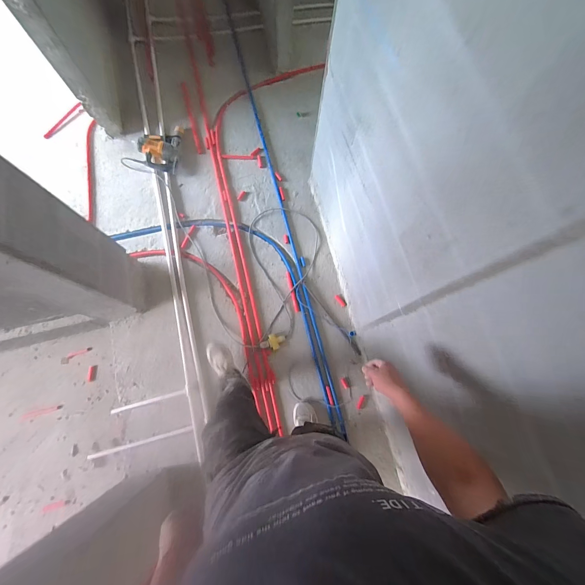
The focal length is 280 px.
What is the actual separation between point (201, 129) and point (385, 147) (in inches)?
58.45

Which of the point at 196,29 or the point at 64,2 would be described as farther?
the point at 196,29

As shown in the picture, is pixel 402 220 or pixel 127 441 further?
pixel 127 441

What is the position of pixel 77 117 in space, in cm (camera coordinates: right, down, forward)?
(-143.1, -116.3, 187.0)

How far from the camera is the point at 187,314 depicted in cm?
154.1

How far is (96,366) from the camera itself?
5.787 ft

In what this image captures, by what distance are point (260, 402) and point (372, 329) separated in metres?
0.674

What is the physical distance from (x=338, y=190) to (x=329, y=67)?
0.453 m

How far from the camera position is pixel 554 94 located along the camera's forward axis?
38.6cm

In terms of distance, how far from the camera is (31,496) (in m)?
1.592

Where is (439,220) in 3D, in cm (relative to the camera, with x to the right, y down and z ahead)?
(34.4, -16.8, 65.7)

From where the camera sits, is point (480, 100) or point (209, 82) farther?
point (209, 82)

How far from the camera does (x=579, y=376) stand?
433 mm

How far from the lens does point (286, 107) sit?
1.914 metres

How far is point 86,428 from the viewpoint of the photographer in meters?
1.675

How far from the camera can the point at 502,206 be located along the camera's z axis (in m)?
0.484

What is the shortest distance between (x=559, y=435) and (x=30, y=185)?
145.9 cm

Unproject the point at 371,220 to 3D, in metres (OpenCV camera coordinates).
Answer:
(0.289, -0.262, 1.029)

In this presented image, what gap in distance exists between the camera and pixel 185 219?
1.683m

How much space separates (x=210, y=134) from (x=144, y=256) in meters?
0.904

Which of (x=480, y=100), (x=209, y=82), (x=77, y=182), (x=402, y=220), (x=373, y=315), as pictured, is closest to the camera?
(x=480, y=100)

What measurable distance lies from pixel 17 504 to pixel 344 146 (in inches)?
99.42

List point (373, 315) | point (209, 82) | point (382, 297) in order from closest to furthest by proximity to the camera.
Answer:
point (382, 297) < point (373, 315) < point (209, 82)
